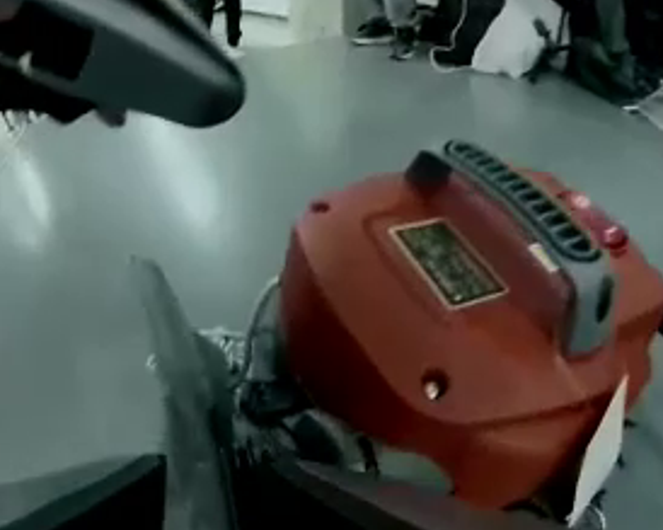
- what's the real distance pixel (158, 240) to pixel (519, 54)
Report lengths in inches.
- 76.7 in
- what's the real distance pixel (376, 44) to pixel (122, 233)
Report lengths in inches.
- 80.0 in
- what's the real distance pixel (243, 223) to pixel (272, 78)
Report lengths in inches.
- 46.8 in
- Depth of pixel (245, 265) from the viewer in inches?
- 30.4 in
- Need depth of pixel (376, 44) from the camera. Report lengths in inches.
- 84.6 in
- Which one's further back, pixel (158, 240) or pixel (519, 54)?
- pixel (519, 54)
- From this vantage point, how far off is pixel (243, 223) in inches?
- 34.3 in
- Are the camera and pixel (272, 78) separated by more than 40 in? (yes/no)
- yes
